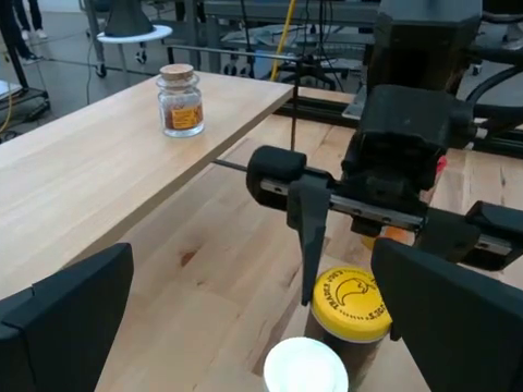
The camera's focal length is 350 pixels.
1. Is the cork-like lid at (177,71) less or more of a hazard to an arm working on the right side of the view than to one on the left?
Less
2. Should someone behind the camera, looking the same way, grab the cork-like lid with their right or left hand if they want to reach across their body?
Right
